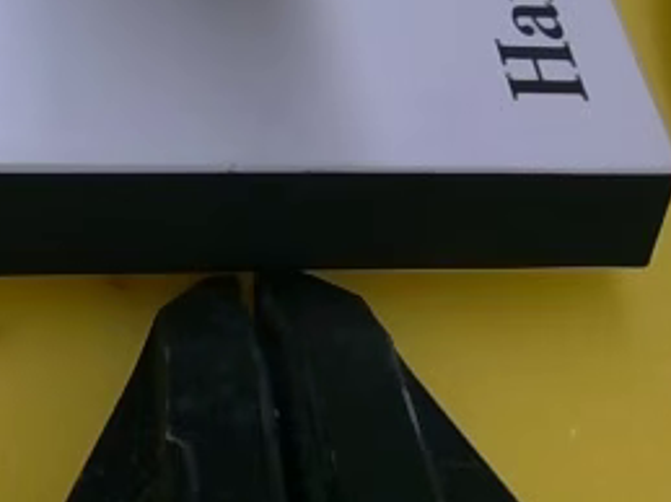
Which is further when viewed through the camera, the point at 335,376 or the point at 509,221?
the point at 509,221

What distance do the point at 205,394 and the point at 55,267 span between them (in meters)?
0.024

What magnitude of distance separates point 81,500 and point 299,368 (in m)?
0.020

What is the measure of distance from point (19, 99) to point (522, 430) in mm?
63

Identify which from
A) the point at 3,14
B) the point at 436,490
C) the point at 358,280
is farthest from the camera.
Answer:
the point at 358,280

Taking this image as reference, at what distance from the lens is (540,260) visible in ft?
0.348

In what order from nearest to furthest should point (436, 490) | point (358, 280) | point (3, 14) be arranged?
point (436, 490), point (3, 14), point (358, 280)

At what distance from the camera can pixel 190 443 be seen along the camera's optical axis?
0.070m

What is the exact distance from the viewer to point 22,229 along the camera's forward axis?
0.284 feet

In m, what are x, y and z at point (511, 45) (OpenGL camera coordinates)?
(0.018, 0.021, -0.106)

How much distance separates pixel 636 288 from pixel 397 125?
0.137ft

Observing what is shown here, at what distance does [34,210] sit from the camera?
0.086m

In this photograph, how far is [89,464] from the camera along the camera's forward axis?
2.88 inches

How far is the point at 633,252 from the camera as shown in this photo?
109 mm

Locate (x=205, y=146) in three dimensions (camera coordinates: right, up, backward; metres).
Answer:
(-0.011, 0.009, -0.089)

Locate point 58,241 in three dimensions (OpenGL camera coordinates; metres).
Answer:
(-0.025, 0.001, -0.089)

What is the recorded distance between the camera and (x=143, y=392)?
8.1 cm

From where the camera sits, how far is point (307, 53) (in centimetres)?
9.7

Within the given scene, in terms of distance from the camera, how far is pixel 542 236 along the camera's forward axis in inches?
4.10

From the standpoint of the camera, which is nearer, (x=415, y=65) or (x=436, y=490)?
(x=436, y=490)
